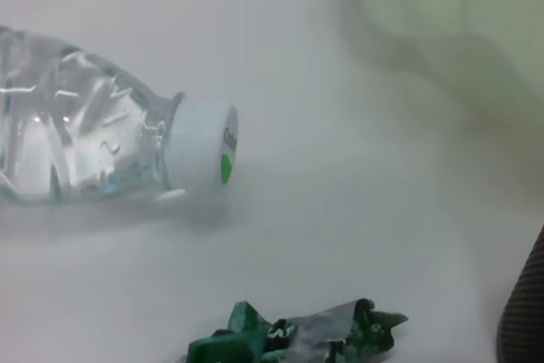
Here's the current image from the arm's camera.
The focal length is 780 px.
Question: I'm about to grab the white cap. How wide is it in mm?
Answer: 24

Question: From the bottle at pixel (18, 117), how far is the white cap at pixel (201, 143) in mm?
Answer: 57

